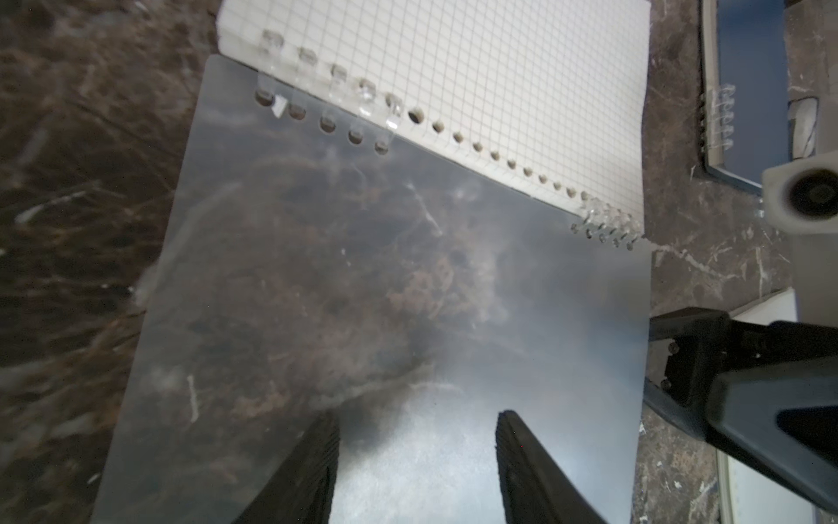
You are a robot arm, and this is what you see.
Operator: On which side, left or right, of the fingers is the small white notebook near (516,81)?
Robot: Pretty sure it's right.
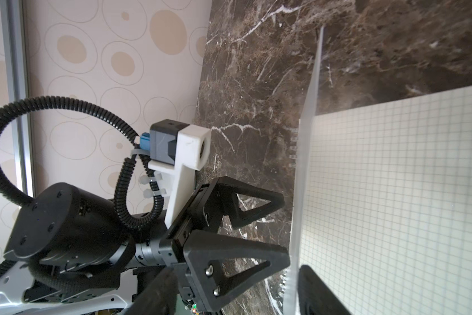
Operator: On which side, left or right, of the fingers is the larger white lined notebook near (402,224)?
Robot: Pretty sure it's right.
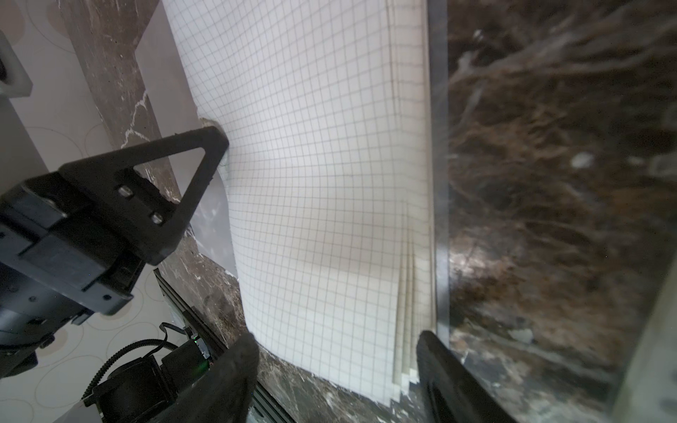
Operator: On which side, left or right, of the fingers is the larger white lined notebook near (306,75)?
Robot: Pretty sure it's left.
